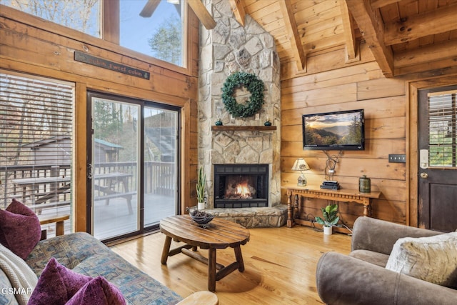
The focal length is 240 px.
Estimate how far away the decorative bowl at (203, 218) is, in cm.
255.3
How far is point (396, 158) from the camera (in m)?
3.35
